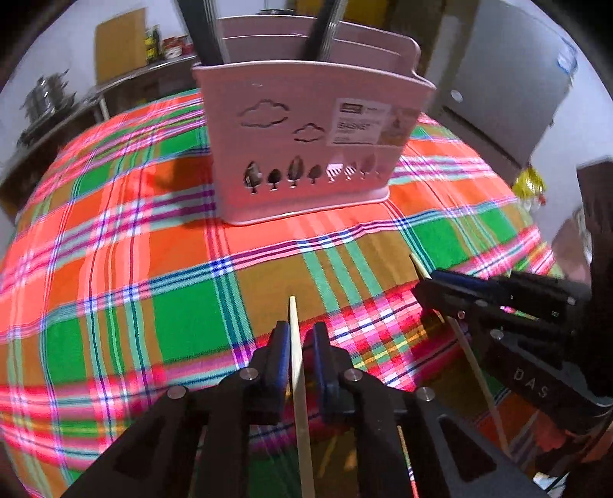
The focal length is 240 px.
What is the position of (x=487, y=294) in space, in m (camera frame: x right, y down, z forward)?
(0.109, 0.016, 0.108)

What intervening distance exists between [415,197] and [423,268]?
0.079m

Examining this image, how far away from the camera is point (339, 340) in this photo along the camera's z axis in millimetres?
125

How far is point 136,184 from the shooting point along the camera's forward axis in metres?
0.165

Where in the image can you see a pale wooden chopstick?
(295, 363)

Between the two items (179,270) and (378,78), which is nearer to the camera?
(378,78)

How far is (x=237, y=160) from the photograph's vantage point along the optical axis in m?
0.122

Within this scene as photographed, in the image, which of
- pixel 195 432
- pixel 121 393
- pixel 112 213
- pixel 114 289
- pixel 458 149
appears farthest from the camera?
pixel 458 149

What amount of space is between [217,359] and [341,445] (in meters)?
0.080

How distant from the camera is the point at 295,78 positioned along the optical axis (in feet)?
0.277

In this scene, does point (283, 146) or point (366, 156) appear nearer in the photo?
point (283, 146)

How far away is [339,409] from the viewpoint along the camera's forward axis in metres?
0.067

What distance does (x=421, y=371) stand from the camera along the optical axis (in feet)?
0.388

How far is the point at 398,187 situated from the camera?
0.201m

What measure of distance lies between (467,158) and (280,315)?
1.146ft

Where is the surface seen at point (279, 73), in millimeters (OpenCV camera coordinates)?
(-11, -89, 80)

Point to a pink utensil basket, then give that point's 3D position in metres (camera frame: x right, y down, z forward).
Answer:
[306,153], at (0.002, -0.070, 0.132)

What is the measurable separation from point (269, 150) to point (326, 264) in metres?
0.078

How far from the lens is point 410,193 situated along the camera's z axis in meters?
0.198
